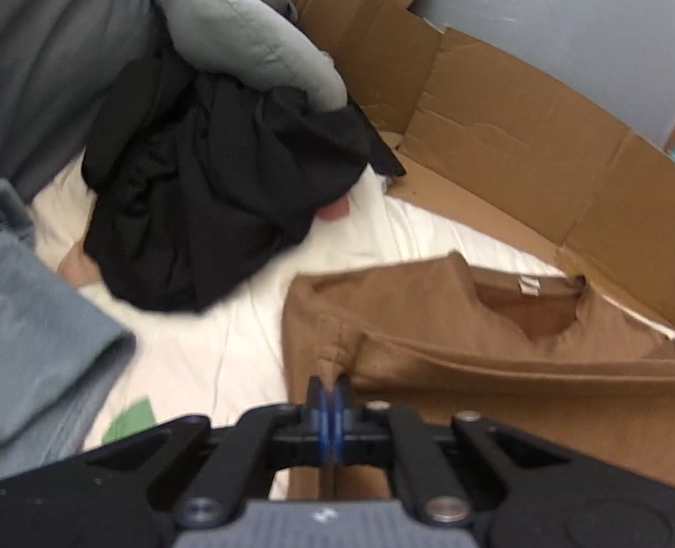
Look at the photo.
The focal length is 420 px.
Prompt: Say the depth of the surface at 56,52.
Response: Approx. 10.0 in.

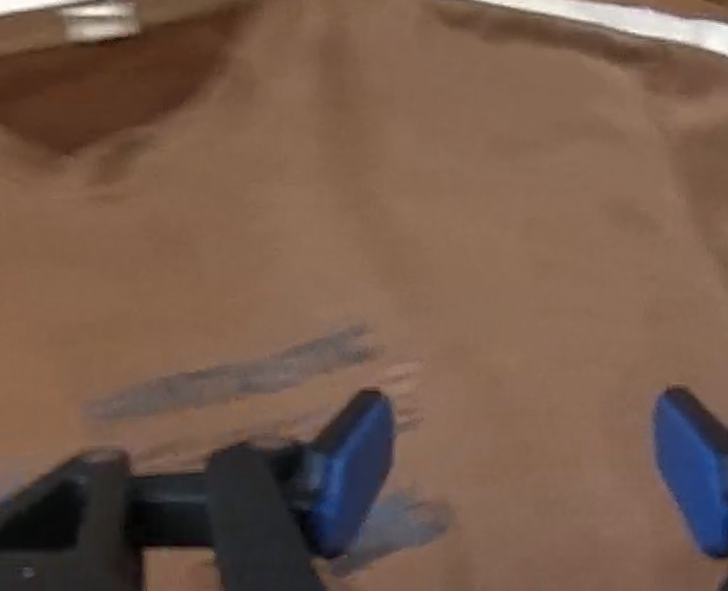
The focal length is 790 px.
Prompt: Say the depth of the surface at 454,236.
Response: Approx. 12.5 in.

